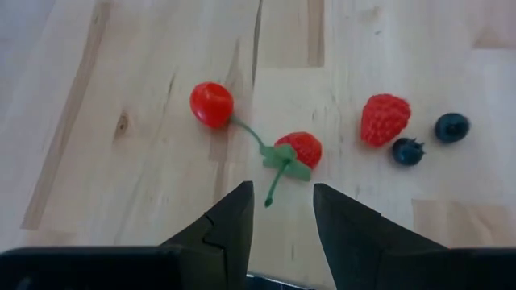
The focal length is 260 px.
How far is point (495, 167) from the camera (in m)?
0.131
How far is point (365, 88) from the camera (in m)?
0.155
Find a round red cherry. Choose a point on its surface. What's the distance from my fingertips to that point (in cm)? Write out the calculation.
Where the fingertips would meet: at (284, 193), depth ≈ 11.0 cm
Round red cherry: at (211, 105), depth ≈ 14.3 cm
Ahead = object depth − fingertip depth = 14.3 − 11.0 = 3.3 cm
Right of the fingertips ≈ -3.7 cm
Down from the fingertips ≈ -4.2 cm
Straight-line distance = √(ahead² + right² + down²) = √(3.3² + (-3.7)² + (-4.2)²) = 6.5 cm
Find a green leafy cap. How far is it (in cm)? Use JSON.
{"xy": [300, 169], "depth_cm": 13.2}
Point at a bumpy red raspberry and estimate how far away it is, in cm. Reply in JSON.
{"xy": [384, 120], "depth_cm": 13.1}
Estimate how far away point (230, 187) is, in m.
0.144
